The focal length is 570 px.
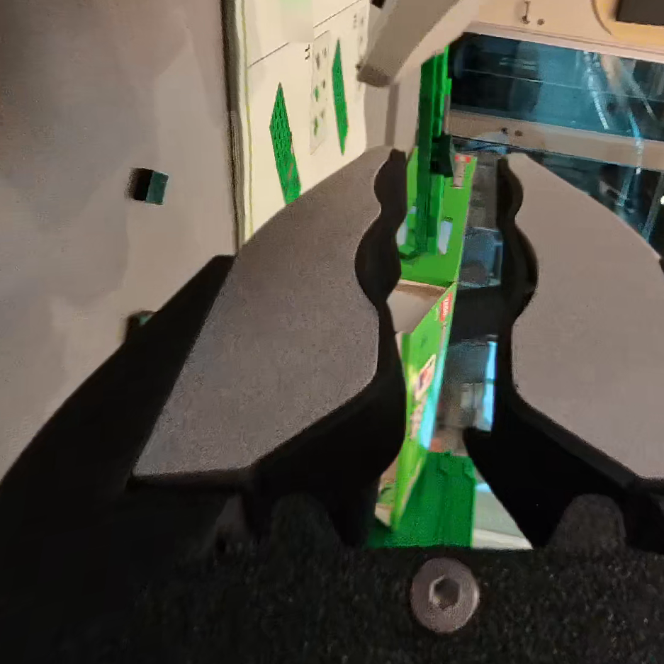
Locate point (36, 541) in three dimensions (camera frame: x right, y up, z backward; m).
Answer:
(-0.027, -0.018, -0.070)

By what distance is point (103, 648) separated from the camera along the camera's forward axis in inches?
2.28

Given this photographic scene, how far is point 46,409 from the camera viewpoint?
0.467 ft

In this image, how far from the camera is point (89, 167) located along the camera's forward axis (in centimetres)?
13.0

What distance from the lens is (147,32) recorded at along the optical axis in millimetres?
132

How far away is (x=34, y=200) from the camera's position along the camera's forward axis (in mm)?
118

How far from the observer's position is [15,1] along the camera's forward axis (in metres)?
0.099

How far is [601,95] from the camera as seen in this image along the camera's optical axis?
350.4 cm

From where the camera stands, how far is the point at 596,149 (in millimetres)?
3580

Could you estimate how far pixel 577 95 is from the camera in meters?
3.519

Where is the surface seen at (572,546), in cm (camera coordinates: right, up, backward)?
(2.4, -2.0, -5.8)
